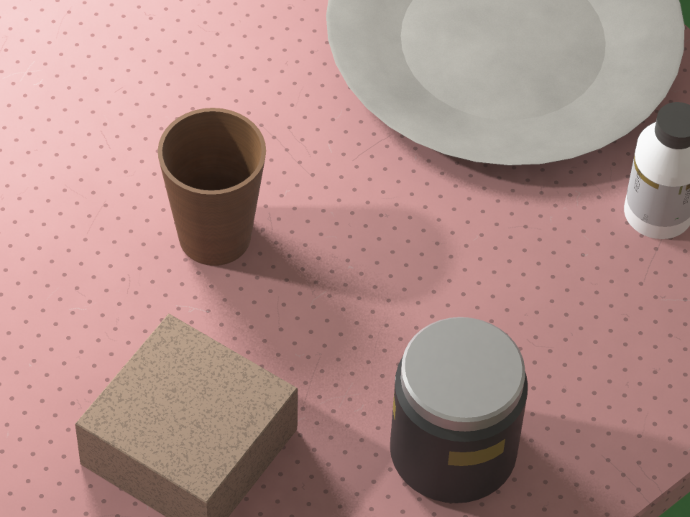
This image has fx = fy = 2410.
Is the jar @ (x=458, y=410) less than 3 meters away from where the picture was taken?
Yep
Is the bottle @ (x=661, y=176) less than 1 meter away from where the picture was taken?
Nope
Is the point at (x=659, y=268) less than 0.7 meters away from where the picture was taken?
Nope
Is the point at (x=111, y=472) less than 0.9 meters away from where the picture was taken?
Nope
Is the point at (x=271, y=409) less than 2.5 meters away from where the picture was taken?
Yep
Is the box @ (x=187, y=424) less than 2.9 meters away from where the picture was taken?
Yep
does the point at (x=571, y=52) exceed 1 meter in distance from the camera
Yep
